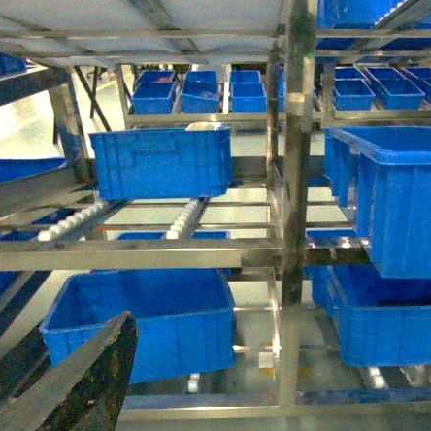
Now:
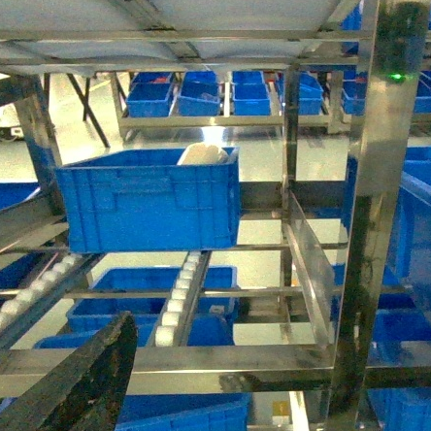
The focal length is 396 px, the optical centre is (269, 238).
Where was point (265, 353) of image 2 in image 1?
[239, 242]
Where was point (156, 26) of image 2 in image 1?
[166, 26]
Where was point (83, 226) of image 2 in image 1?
[110, 178]
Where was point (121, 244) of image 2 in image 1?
[138, 192]
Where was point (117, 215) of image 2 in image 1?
[135, 169]
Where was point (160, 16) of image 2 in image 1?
[170, 20]
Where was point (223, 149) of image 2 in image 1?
[217, 128]
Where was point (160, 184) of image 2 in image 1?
[168, 145]
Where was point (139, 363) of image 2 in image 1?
[155, 248]
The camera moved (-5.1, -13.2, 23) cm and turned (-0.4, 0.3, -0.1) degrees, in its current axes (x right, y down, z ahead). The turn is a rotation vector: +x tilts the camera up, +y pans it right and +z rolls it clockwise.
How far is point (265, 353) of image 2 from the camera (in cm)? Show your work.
In image 1: (239, 242)
Lens distortion: small
Corrected for the turn = (239, 242) rotated by (0.4, -0.3, 0.1) degrees = (237, 239)
Parallax in y = 239 - 353 = -114 px
Pixels from centre = 239 - 238 = 1 px
Depth = (focal length · move down - pixels from centre · move ahead) / parallax = (396 · (-13.2) - 1 · 23) / (-114) = (-5227.2 - 23) / (-114) = -5250.2 / (-114) = 46.1 cm
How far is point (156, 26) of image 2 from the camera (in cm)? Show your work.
In image 1: (166, 26)
Lens distortion: small
Corrected for the turn = (166, 26) rotated by (0.4, -0.3, 0.1) degrees = (164, 22)
Parallax in x = 164 - 156 = 8 px, too small to triangulate
Depth ≈ 47.4 cm
